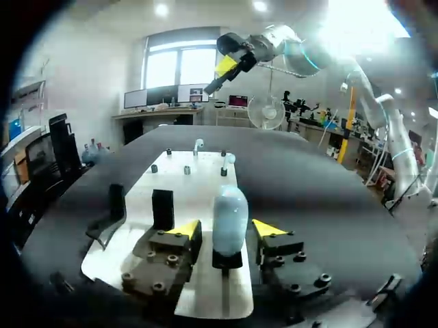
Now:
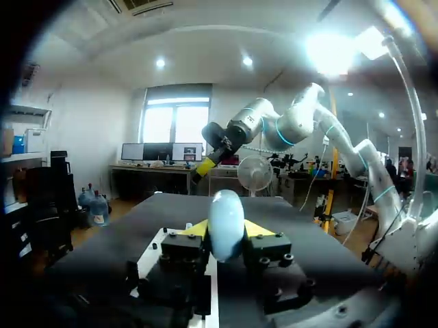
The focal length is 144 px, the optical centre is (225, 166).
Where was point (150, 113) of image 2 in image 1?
[153, 59]
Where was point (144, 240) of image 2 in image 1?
[141, 167]
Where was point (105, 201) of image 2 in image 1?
[108, 152]
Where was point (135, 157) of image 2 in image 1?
[139, 104]
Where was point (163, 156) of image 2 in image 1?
[168, 99]
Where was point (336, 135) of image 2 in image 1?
[358, 79]
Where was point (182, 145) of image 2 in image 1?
[188, 87]
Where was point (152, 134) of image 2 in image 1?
[155, 80]
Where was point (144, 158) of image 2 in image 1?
[147, 104]
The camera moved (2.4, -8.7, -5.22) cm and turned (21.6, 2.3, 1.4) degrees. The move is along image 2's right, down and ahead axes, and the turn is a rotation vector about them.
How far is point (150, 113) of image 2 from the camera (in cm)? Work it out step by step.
Match in image 1: (153, 59)
Lens distortion: too large to triangulate
Estimated depth ≈ 275.8 cm
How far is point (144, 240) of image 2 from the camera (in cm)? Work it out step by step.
Match in image 1: (141, 167)
Lens distortion: too large to triangulate
Estimated depth ≈ 28.4 cm
